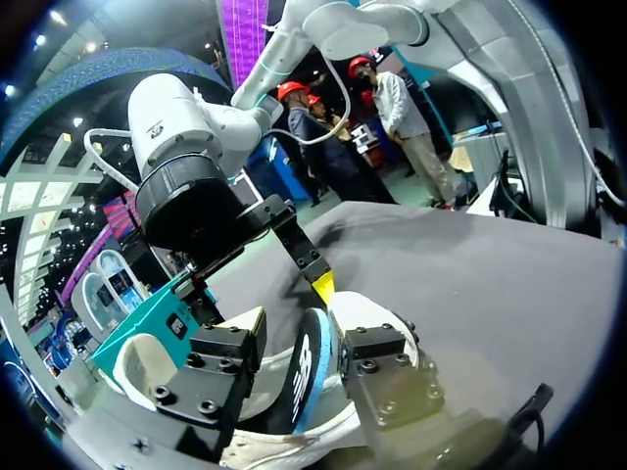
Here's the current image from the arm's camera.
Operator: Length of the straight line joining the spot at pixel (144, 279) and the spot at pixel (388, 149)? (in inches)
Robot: Roughly 266.6 inches
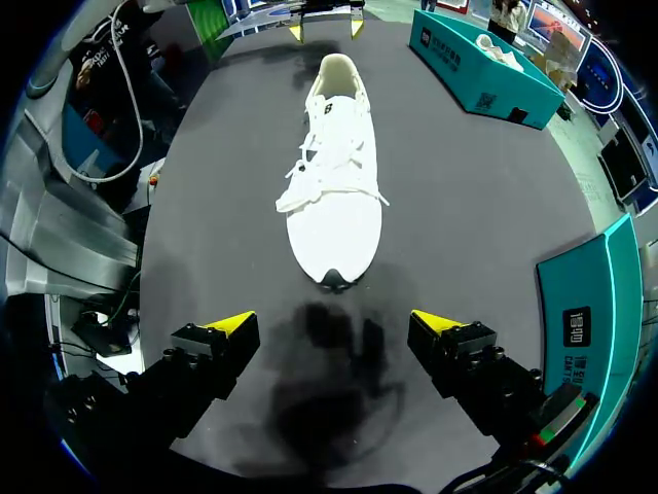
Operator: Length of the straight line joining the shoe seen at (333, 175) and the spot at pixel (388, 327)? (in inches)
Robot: Roughly 6.6 inches
